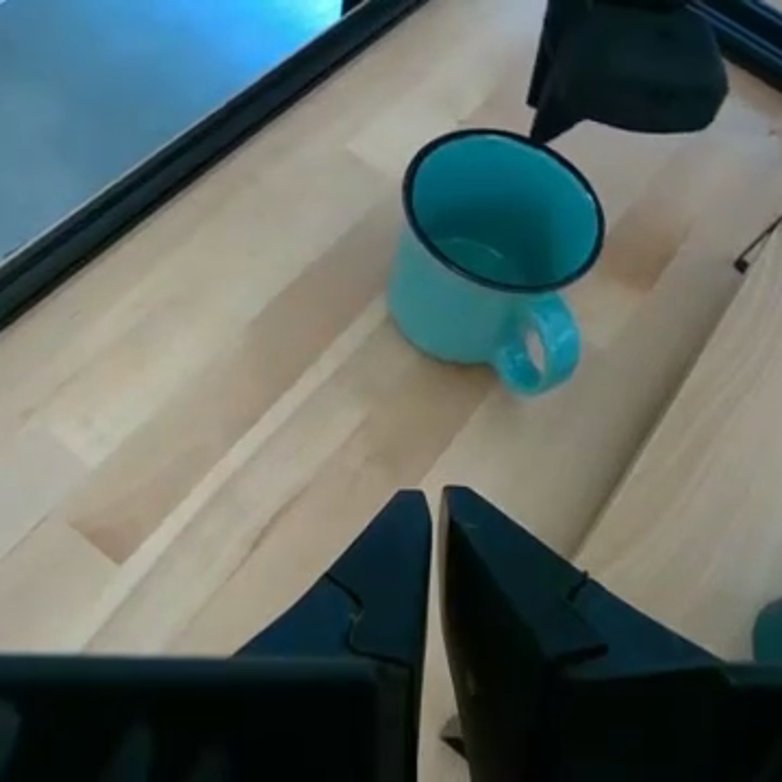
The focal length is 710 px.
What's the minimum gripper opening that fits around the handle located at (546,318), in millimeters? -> roughly 40 mm
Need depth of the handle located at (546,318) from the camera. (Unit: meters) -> roughly 0.38 m
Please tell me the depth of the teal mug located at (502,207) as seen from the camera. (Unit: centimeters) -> roughly 44 cm
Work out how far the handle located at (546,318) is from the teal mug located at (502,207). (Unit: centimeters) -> roughly 10 cm
